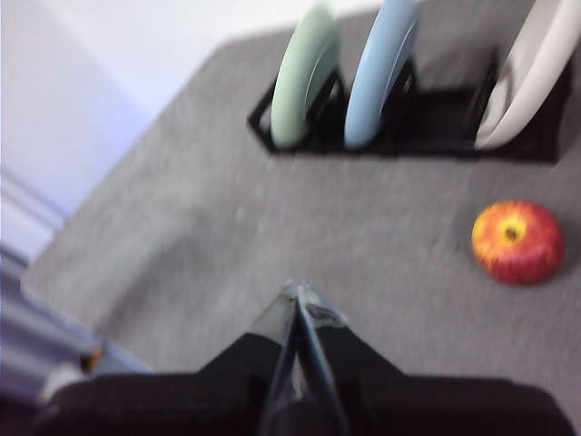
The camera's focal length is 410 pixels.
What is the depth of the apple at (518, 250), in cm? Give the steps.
Actual span: about 7.0 cm
Edge pixels: (518, 200), (518, 283)
Span in pixels = 283 - 200 = 83 px
Depth = focal length * actual span / span in pixels = 410 * 7.0 / 83 = 34.6 cm
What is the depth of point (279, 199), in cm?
59.8
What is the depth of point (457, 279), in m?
0.401
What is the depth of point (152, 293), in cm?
60.0
